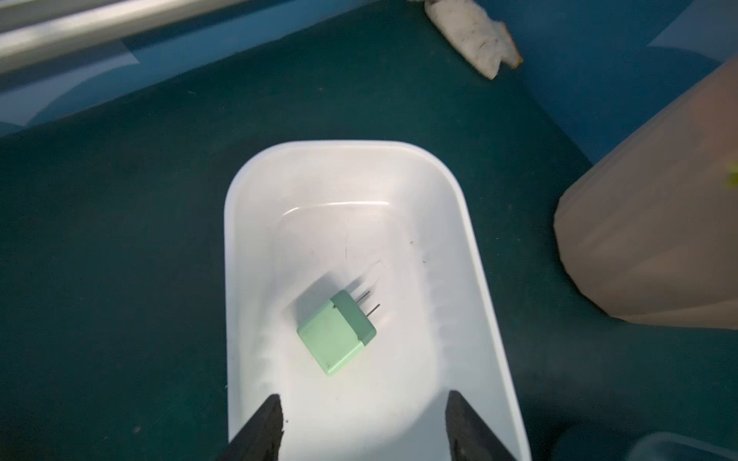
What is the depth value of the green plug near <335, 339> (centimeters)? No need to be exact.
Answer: 18 cm
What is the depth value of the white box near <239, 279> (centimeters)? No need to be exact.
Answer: 15 cm
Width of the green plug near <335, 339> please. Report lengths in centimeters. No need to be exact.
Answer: 4 cm
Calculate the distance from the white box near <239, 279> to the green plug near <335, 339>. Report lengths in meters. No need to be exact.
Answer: 0.07 m
